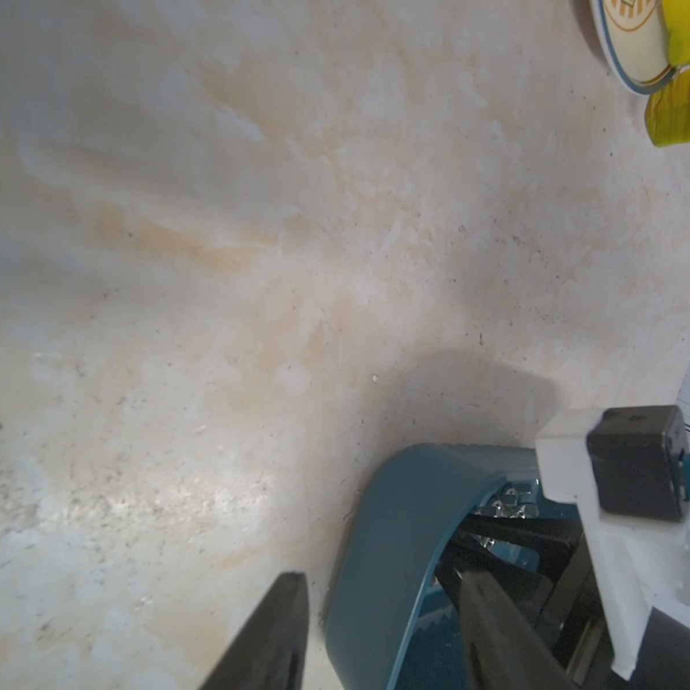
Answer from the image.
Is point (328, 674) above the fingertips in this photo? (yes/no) no
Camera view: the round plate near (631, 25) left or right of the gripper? right
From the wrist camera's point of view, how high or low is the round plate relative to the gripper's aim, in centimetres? up 15.7 cm
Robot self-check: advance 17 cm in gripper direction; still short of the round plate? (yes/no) yes
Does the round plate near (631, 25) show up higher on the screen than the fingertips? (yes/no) yes
